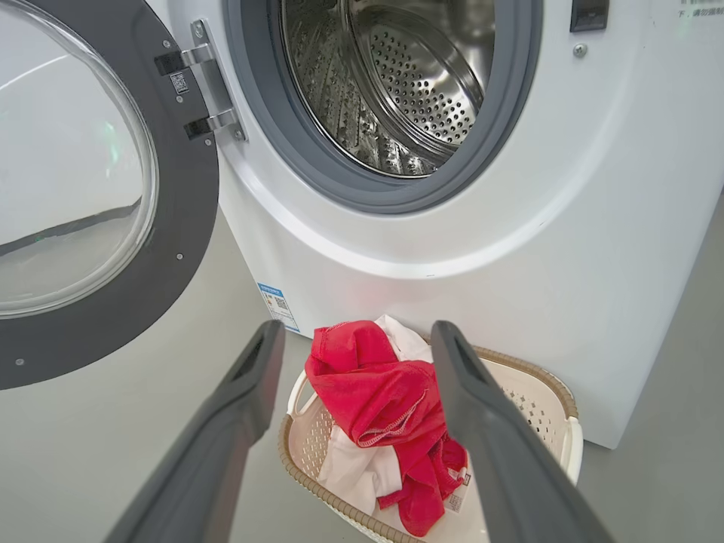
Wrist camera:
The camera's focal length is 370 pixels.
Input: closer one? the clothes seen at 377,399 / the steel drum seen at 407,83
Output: clothes
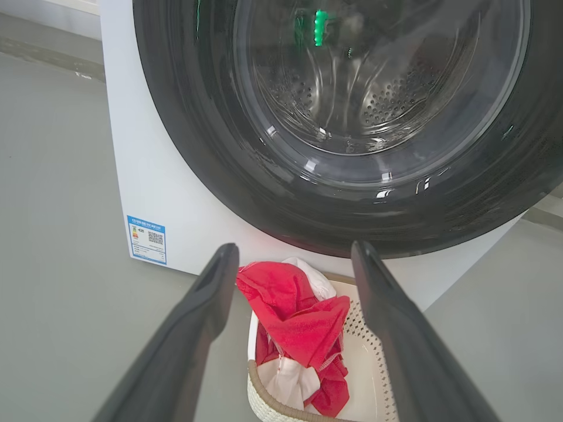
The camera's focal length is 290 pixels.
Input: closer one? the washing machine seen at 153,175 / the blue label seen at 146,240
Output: washing machine
